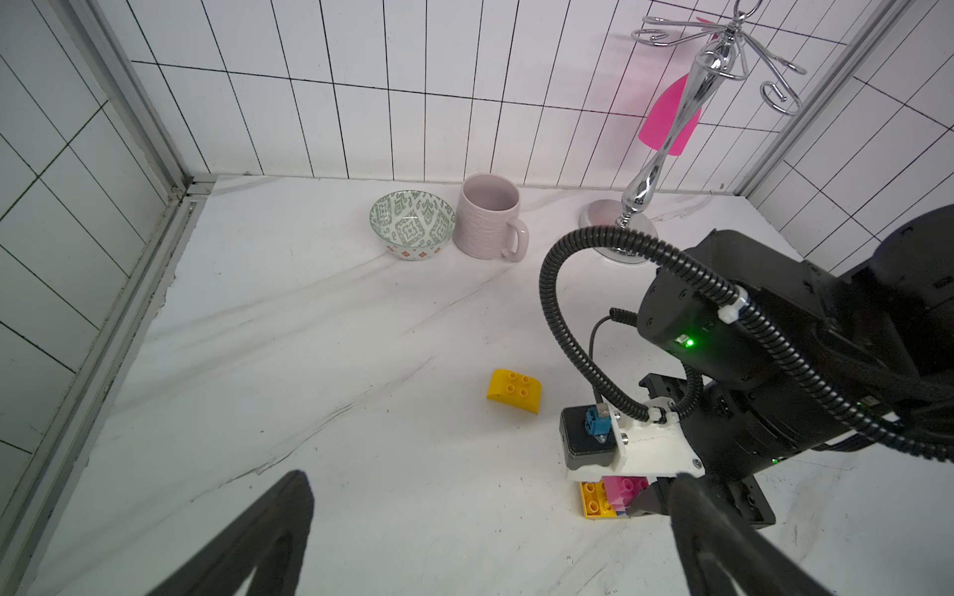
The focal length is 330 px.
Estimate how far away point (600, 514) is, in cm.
33.0
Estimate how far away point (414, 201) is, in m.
0.506
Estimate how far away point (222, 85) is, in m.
0.474
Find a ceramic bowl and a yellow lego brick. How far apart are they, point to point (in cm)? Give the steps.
Ceramic bowl: pixel (412, 218), depth ~ 51.2 cm
Yellow lego brick: pixel (515, 390), depth ~ 38.6 cm
Gap across the image ~ 26.1 cm
Depth gap = 51.2 - 38.6 = 12.6 cm
Total distance = sqrt(gap across the image**2 + depth gap**2) = sqrt(26.1**2 + 12.6**2) = 29.0 cm
